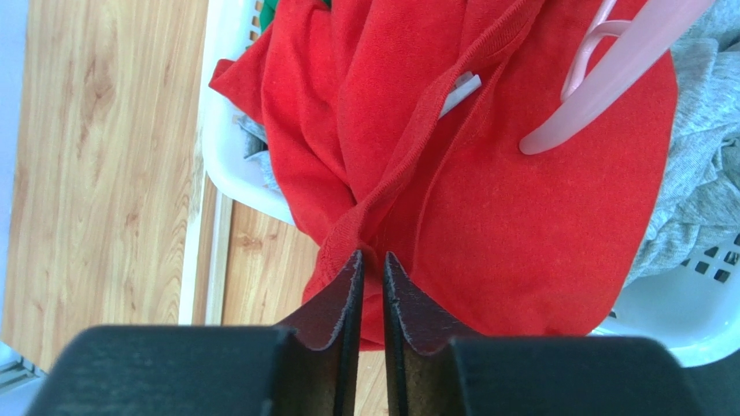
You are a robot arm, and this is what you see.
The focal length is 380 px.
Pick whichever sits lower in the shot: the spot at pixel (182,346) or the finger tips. The spot at pixel (182,346)
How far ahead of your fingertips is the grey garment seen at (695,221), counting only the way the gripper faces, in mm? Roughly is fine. 39 mm
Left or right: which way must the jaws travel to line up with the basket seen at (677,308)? Right
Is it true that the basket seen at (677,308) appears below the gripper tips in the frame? Yes
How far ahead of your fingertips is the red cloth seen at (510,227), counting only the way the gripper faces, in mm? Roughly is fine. 24 mm
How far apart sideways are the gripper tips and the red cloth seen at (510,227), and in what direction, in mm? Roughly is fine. Right 62 mm
